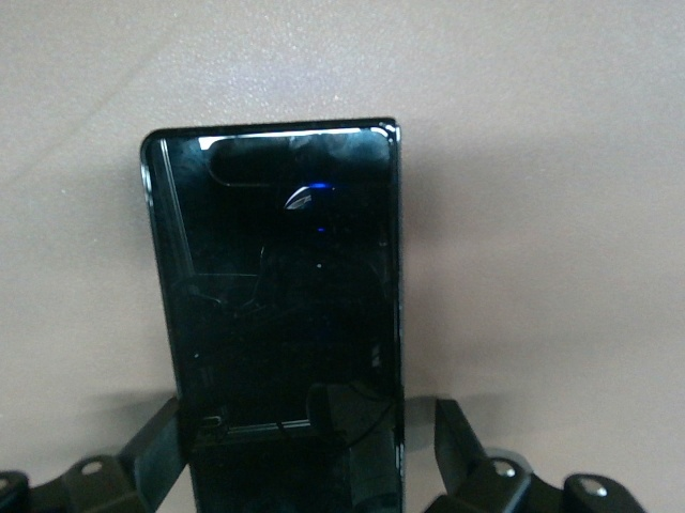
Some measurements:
the slim rectangular smartphone seen at (274, 218) fingertip range = 0.087 m
